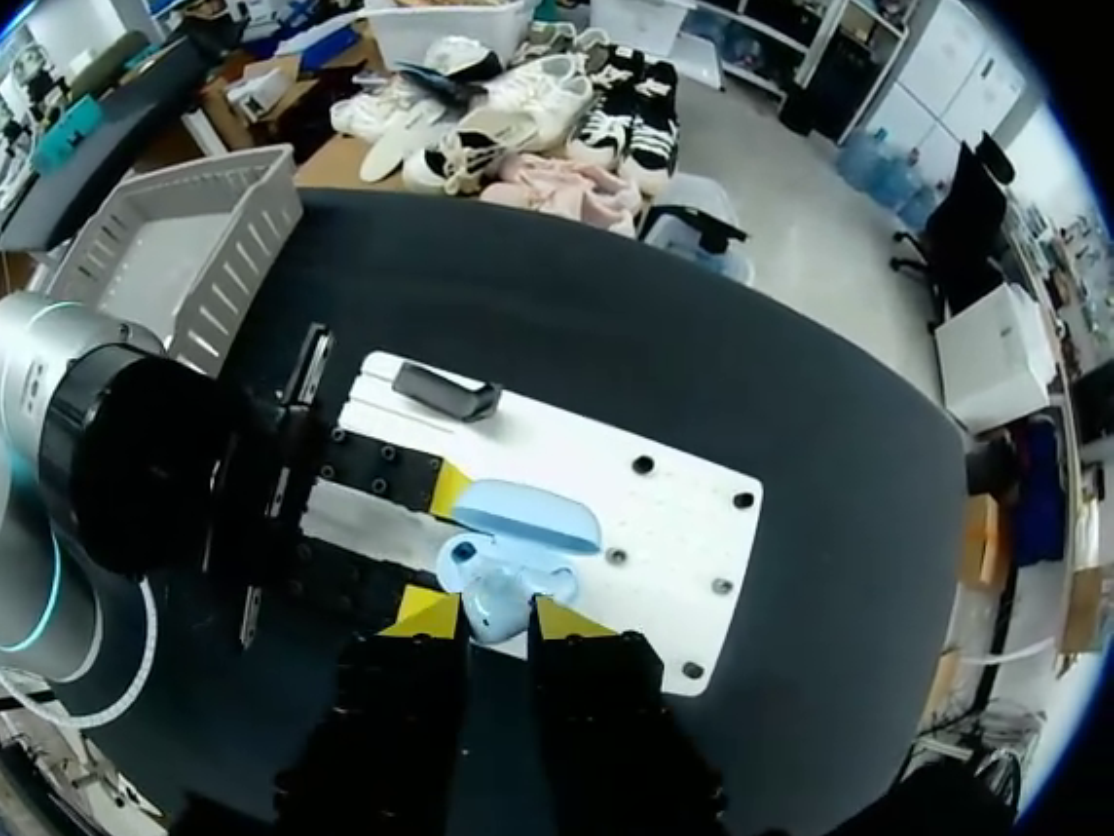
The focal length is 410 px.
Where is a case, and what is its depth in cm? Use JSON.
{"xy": [520, 523], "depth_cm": 12.1}
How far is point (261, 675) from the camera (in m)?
0.232
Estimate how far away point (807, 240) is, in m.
1.264
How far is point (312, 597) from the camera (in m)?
0.132
